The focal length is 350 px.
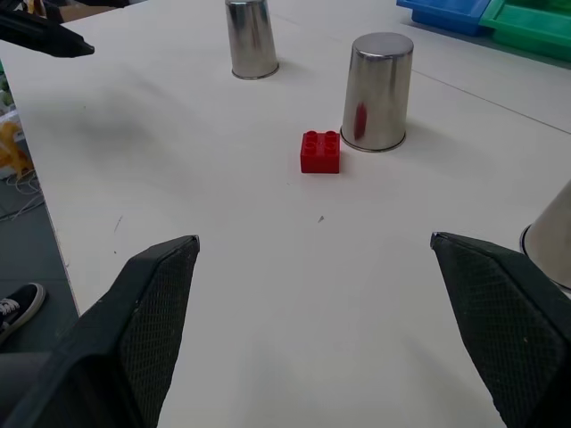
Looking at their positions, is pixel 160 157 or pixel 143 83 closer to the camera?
pixel 160 157

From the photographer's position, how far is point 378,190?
0.277m

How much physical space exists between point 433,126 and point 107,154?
31.5 centimetres

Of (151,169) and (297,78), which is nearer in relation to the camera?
(151,169)

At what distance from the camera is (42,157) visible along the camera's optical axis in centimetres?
35.8

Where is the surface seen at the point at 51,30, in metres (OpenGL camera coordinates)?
(-0.189, 0.151, -0.290)

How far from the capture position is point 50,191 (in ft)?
1.042

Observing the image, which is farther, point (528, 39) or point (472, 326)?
point (528, 39)

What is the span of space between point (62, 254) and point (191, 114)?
0.194m

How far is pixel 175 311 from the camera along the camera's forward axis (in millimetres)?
83

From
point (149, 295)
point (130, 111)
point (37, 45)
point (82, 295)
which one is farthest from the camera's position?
point (130, 111)

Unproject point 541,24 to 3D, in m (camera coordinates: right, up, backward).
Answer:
(0.291, 0.209, -0.387)

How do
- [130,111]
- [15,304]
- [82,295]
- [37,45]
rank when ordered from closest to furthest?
1. [82,295]
2. [37,45]
3. [130,111]
4. [15,304]

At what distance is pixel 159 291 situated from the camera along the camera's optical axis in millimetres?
73

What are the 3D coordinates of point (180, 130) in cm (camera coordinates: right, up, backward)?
(-10.1, 8.4, -36.2)

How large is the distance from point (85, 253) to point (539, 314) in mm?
277

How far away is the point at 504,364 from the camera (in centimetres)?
6.9

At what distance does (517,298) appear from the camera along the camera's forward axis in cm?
6.7

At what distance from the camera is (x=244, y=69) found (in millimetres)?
424

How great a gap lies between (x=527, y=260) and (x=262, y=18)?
1.321 ft

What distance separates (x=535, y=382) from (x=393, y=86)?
0.842 ft

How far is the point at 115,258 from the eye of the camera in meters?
0.255

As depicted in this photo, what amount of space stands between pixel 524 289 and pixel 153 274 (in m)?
0.073
